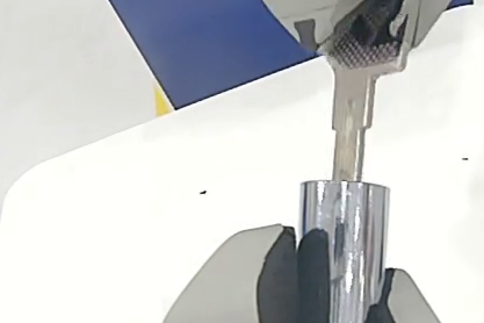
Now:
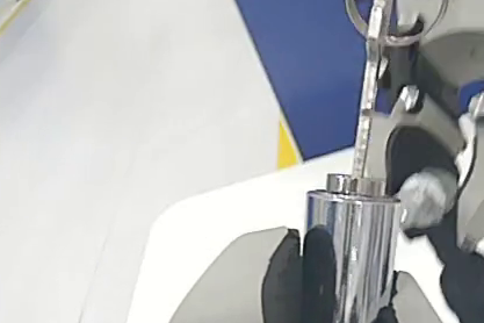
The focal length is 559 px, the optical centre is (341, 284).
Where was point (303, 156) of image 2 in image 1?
[174, 104]
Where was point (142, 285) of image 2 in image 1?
[1, 268]
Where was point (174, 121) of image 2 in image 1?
[33, 60]
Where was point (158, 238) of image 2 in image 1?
[14, 211]
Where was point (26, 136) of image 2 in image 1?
out of view
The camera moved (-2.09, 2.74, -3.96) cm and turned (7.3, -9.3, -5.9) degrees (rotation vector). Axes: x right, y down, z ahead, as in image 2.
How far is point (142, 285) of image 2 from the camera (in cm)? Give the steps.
Match in image 1: (1, 268)
Lens distortion: too large to triangulate
Depth by eye: about 65.3 cm
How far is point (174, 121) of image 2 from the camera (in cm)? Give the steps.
Match in image 1: (33, 60)
Lens distortion: too large to triangulate
Depth by eye: about 224.7 cm
